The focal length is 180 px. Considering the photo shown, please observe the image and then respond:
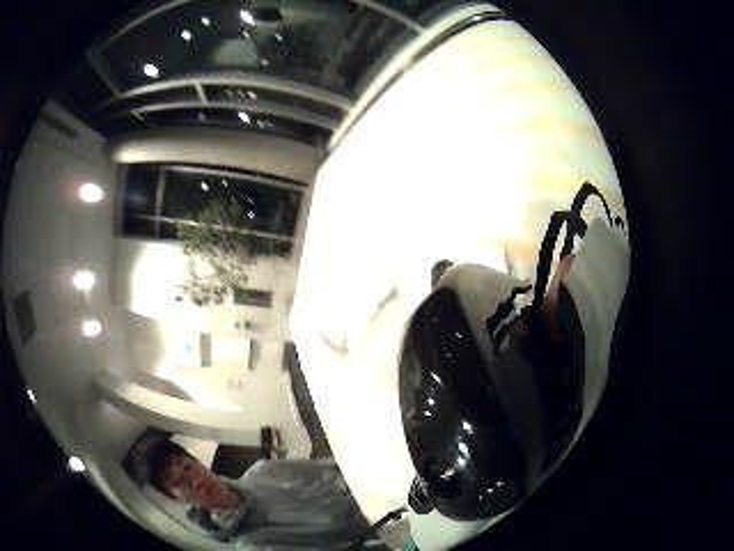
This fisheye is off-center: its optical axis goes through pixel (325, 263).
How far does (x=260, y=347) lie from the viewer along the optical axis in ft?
9.558

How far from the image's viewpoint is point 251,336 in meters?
2.848

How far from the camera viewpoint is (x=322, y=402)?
453mm
